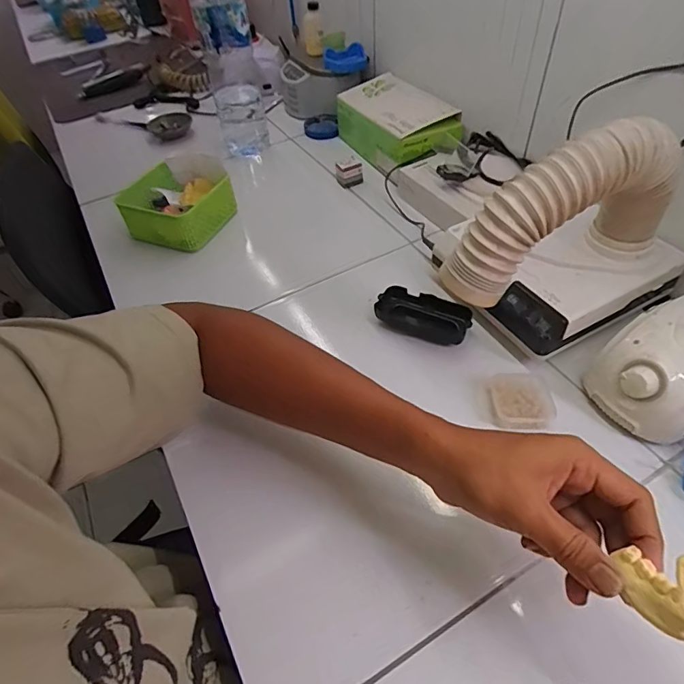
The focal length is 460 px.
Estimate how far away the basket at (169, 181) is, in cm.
70.7
